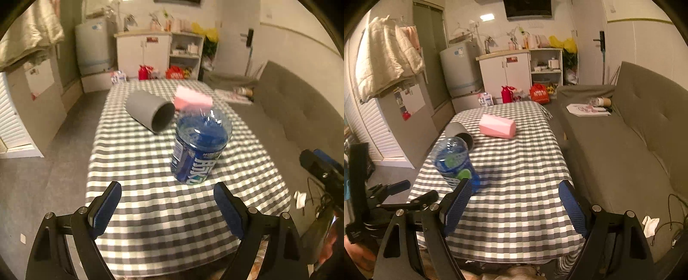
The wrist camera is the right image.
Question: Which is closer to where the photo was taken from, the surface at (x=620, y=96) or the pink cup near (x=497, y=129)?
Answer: pink cup near (x=497, y=129)

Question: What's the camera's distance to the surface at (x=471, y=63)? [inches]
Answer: 60.3

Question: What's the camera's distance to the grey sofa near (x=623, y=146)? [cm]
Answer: 55.2

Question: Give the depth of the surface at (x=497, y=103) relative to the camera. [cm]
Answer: 199.0

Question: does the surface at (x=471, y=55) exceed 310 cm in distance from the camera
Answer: No.

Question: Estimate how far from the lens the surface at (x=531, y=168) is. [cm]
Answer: 28.5

